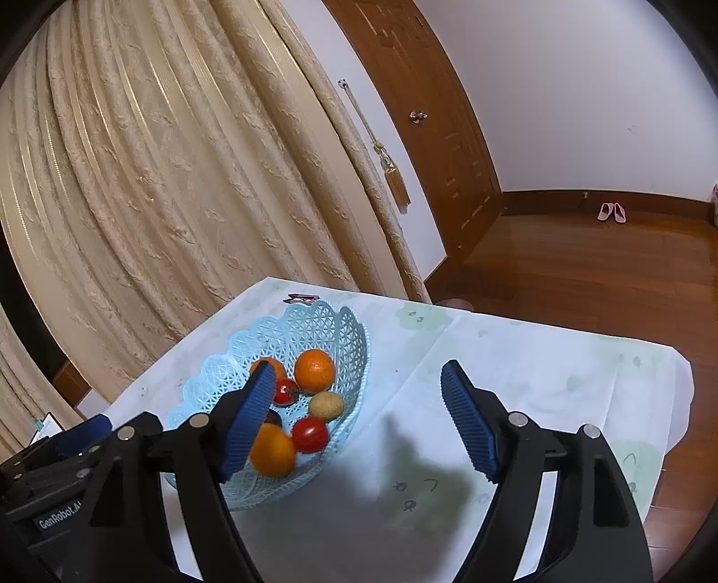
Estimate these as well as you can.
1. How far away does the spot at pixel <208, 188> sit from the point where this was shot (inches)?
Somewhere near 28.3 in.
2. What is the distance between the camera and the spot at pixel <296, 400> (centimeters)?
Around 23.1 cm.
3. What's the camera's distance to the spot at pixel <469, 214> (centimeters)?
I'd estimate 170.1 cm.
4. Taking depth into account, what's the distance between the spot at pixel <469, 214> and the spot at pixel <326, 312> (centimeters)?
Estimated: 173.7 cm.
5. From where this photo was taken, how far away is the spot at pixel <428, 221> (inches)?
I'd say 55.8 in.
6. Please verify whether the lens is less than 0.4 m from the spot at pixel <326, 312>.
yes
